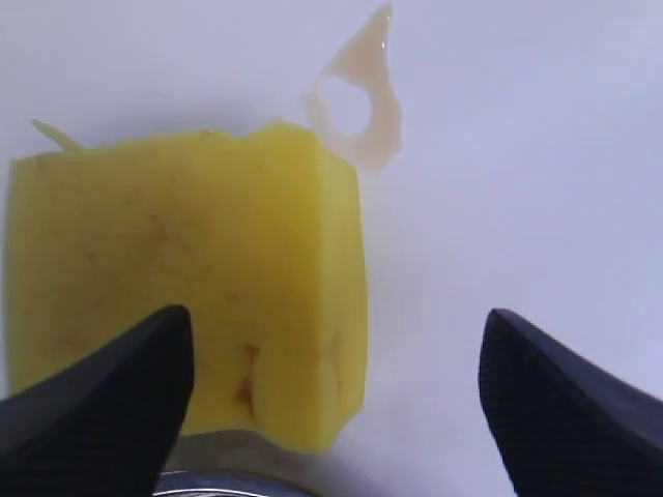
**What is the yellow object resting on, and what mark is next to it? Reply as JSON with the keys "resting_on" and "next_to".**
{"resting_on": "pale smooth surface", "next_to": "tan smear"}

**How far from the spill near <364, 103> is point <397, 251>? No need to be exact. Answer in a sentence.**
From point <397, 251> to the spill near <364, 103> it is 6 centimetres.

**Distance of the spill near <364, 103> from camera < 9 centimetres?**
no

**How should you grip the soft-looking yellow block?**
Gently, by its opposite sides

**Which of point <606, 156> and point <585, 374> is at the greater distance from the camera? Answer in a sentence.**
From the camera's viewpoint, the farther of point <606, 156> and point <585, 374> is point <606, 156>.

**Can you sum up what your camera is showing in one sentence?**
A yellow sponge-like block with a brownish stain lies on a pale, smooth surface near a tan smear, with my two dark gripper fingers at the lower edges and part of a shiny curved rim at the bottom.

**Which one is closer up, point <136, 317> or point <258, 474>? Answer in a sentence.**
From the camera's viewpoint, the closer of point <136, 317> and point <258, 474> is point <136, 317>.

